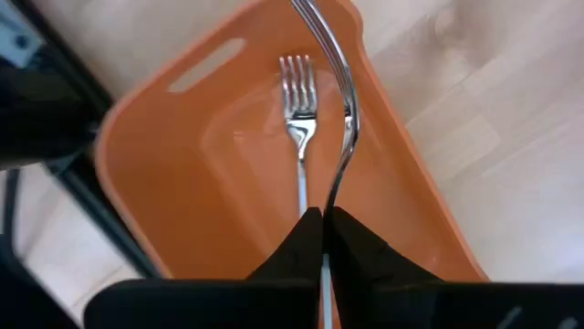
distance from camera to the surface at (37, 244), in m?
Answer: Approx. 0.269 m
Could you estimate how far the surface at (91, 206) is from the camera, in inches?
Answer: Approx. 9.0 in
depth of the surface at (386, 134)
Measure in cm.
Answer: Approx. 19.2 cm
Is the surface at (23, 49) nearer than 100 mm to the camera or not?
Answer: No
